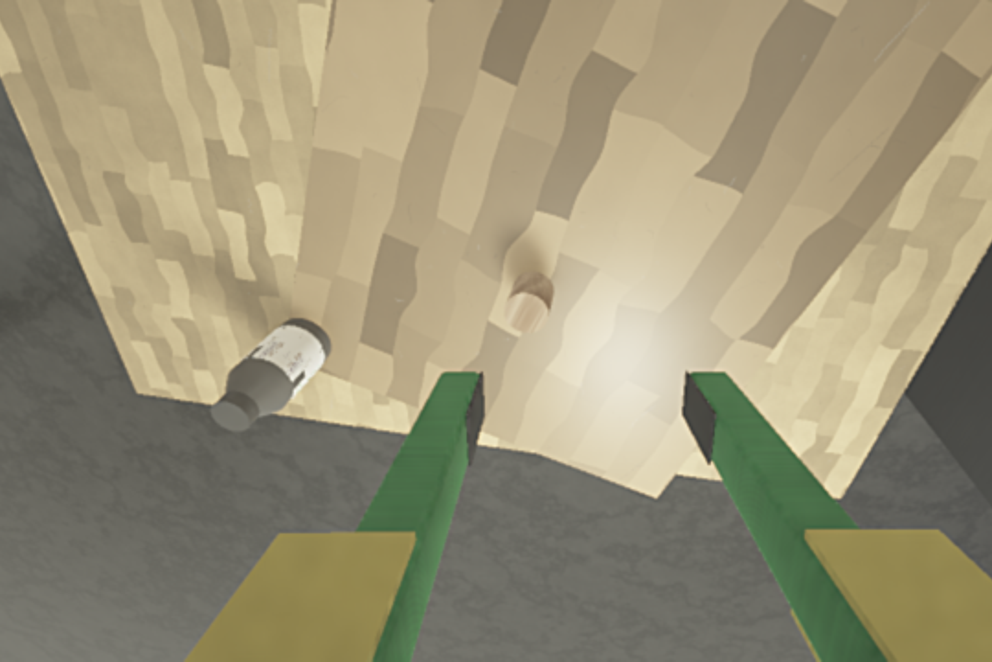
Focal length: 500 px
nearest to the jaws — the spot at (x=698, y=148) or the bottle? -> The spot at (x=698, y=148).
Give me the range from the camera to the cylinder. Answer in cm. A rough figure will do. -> About 39 centimeters.
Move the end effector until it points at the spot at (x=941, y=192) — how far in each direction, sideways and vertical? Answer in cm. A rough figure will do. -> Right: 26 centimeters / up: 5 centimeters.
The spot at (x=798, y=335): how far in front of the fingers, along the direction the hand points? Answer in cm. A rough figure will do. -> About 26 centimeters.
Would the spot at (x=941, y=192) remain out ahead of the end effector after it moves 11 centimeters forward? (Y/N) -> Y.
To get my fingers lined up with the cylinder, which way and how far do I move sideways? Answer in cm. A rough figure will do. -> Left: 3 centimeters.
